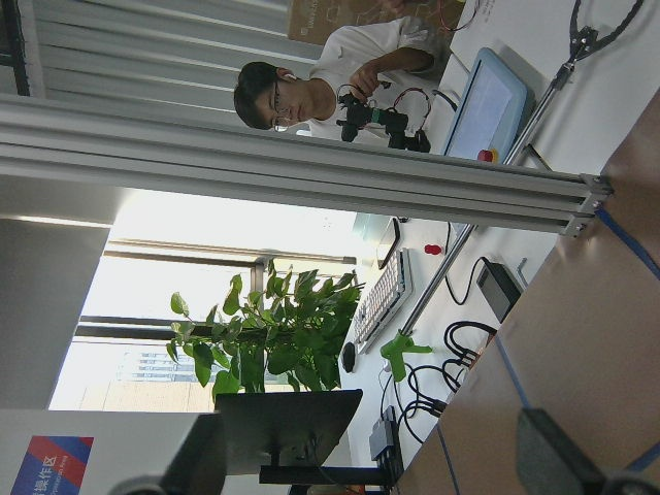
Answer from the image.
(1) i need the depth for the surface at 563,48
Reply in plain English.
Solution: The image puts the surface at 563,48 at a depth of 70.0 centimeters.
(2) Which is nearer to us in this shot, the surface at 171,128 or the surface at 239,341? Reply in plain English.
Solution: Between the surface at 239,341 and the surface at 171,128, the nearer to the camera turns out to be the surface at 171,128.
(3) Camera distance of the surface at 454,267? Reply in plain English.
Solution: The surface at 454,267 lies at roughly 97.3 centimeters from the camera.
